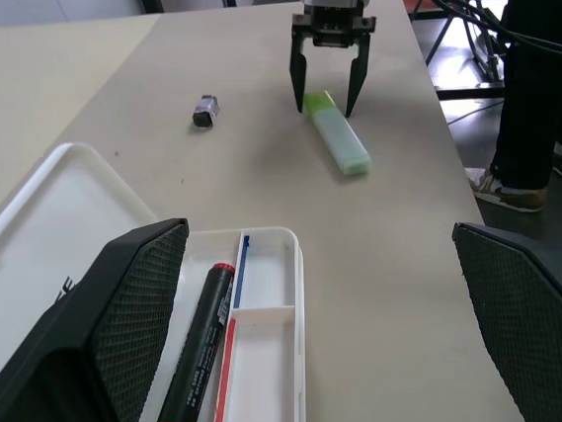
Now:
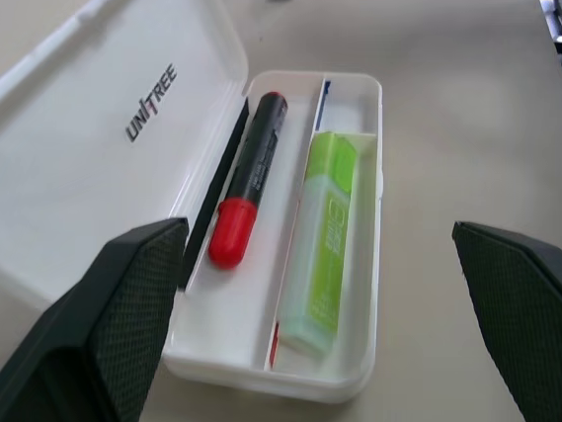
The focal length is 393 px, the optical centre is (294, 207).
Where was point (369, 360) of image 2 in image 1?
out of view
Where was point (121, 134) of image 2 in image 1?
hidden
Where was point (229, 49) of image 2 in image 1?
[140, 223]
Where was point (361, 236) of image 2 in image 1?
out of view
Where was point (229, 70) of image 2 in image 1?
hidden
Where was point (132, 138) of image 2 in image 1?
hidden
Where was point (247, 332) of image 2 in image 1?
out of view
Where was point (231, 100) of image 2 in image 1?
hidden
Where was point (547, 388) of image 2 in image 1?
on the gripper
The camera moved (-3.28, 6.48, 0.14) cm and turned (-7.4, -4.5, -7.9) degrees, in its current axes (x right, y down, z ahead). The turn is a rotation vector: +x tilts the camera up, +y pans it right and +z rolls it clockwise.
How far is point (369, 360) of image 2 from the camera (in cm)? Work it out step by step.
In image 1: out of view, so can't triangulate
Estimated depth ≈ 14.1 cm
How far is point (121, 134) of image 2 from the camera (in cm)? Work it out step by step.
In image 1: hidden, so can't triangulate
Estimated depth ≈ 15.7 cm
